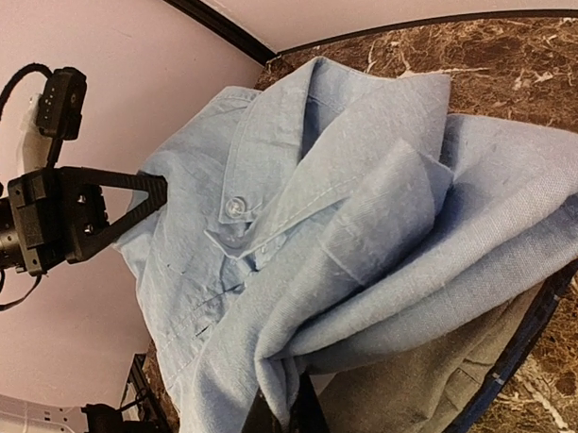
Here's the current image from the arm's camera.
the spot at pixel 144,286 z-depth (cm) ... 18.4
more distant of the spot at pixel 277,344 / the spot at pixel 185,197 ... spot at pixel 185,197
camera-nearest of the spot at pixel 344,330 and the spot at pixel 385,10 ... spot at pixel 344,330
